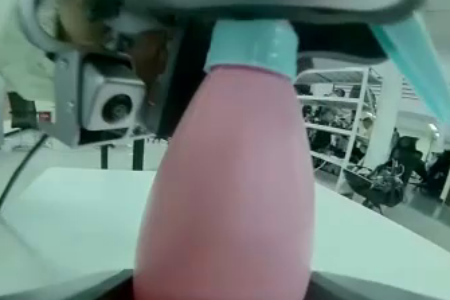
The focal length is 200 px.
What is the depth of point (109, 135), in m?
0.092
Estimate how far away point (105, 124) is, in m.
0.087
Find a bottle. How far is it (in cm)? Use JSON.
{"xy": [225, 252], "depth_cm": 5.4}
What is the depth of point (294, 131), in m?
0.059
